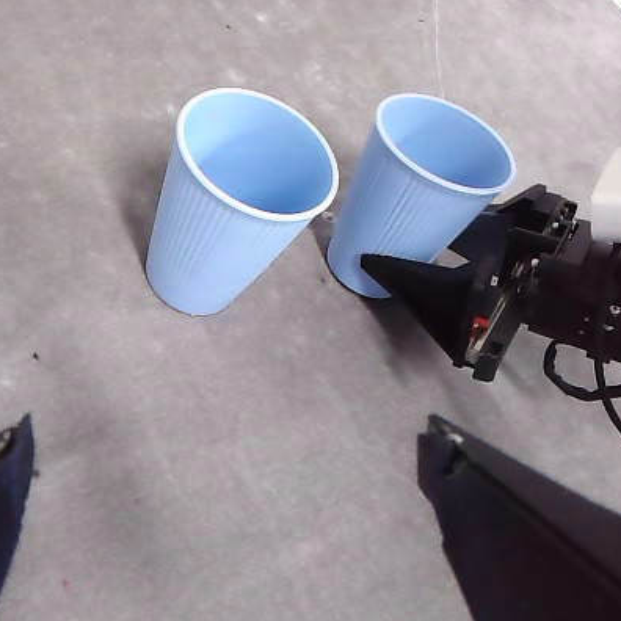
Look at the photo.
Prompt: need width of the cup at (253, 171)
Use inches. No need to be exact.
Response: I'd say 3 in.

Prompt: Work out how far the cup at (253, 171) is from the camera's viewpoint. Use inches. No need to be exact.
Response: 16 in or so.

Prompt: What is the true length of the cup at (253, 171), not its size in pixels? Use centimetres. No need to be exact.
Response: It measures roughly 12 cm.

